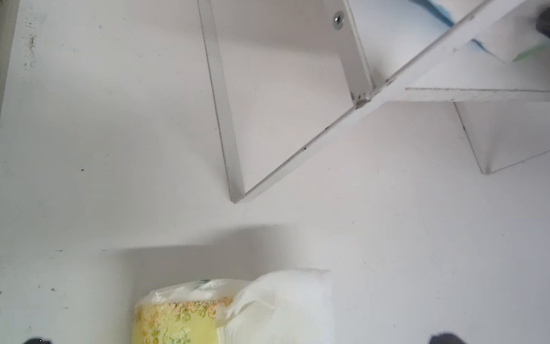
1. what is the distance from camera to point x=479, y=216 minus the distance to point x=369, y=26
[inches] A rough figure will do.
9
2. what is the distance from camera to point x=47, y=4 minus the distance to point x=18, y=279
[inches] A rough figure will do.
2
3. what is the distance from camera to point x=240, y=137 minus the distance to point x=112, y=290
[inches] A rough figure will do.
3
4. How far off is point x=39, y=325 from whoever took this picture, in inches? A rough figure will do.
9
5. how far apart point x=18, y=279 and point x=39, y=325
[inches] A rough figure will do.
1
